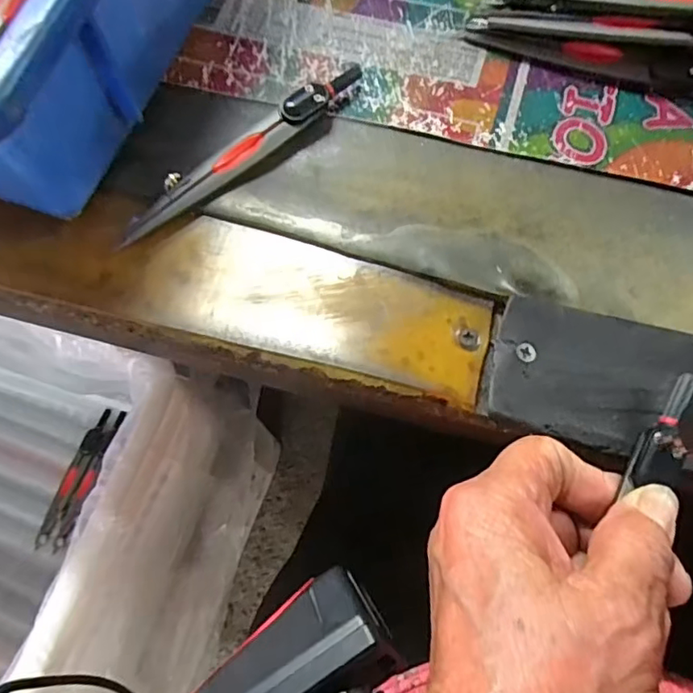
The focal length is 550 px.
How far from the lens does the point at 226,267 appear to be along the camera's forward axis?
22.3 centimetres

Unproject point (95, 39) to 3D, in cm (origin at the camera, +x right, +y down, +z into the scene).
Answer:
(-9.0, -11.0, 19.8)

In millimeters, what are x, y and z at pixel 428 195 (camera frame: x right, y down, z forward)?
(35, -64, 233)

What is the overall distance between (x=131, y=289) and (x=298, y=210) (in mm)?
75

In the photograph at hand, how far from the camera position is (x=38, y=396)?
1.720ft

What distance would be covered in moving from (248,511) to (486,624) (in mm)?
705

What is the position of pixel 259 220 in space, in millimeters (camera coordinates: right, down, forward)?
(-36, -52, 229)

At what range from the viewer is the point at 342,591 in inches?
6.16

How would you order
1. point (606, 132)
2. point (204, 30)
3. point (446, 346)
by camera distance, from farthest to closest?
point (204, 30), point (606, 132), point (446, 346)

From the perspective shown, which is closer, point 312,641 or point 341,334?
point 312,641

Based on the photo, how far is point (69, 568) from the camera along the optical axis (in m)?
0.297

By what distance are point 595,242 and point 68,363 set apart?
31.6 cm

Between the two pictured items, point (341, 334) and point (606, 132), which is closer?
point (341, 334)

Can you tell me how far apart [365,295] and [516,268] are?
0.200 ft

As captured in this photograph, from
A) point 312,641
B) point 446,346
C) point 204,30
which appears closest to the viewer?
point 312,641

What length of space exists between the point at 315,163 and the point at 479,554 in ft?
0.567

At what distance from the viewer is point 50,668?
290 mm

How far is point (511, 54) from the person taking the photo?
10.22 inches

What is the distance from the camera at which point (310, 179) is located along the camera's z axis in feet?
0.785

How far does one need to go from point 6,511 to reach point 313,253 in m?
0.432

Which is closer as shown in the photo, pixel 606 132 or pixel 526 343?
pixel 526 343

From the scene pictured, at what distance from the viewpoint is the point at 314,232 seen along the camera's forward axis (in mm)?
227

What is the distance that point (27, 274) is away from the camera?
0.225 metres
